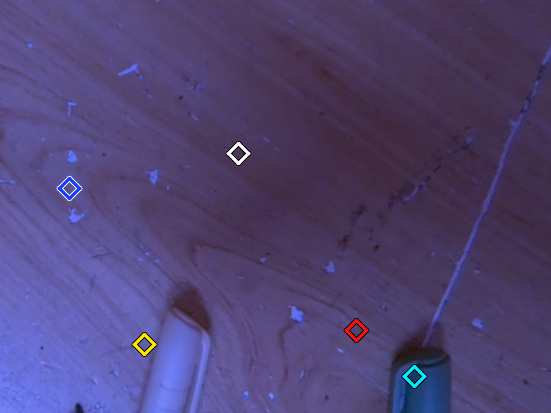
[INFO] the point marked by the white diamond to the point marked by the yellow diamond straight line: 3 in
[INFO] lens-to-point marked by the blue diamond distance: 5 in
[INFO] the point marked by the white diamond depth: 6 in
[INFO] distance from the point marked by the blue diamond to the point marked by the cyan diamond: 5 in
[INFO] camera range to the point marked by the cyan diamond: 7 in
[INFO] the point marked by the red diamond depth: 7 in
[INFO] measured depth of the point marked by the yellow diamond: 6 in
